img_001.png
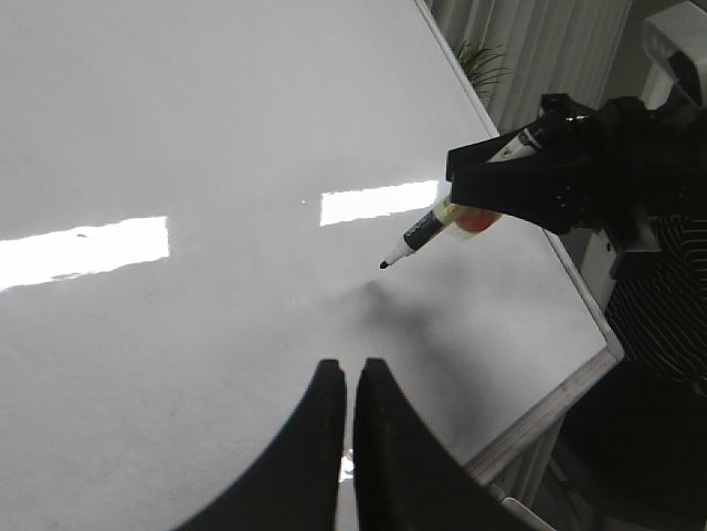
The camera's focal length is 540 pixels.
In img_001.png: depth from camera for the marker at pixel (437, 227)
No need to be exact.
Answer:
35 cm
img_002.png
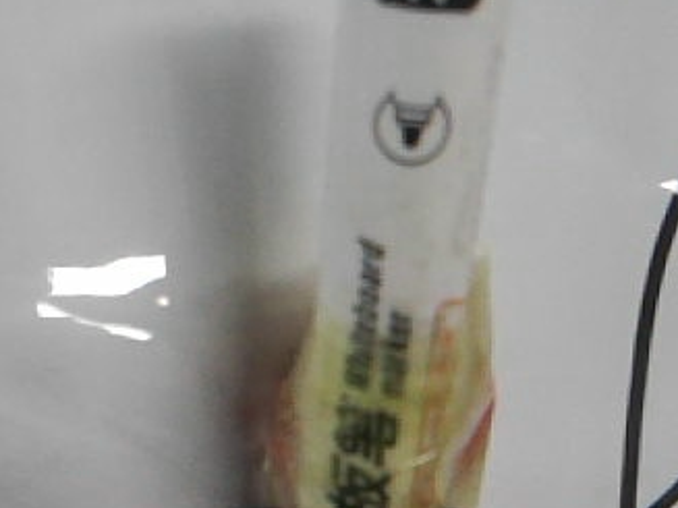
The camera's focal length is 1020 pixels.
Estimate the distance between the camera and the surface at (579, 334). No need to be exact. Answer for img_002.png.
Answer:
15 cm
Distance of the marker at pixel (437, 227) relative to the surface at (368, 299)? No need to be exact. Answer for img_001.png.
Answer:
7 cm
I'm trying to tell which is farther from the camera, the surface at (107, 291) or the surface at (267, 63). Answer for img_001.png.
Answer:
the surface at (267, 63)
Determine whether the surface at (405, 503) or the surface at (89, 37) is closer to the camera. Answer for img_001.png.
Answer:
the surface at (405, 503)
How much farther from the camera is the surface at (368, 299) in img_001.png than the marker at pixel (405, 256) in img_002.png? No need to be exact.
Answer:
29 cm
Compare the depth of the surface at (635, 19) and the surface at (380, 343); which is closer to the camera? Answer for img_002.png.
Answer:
the surface at (380, 343)
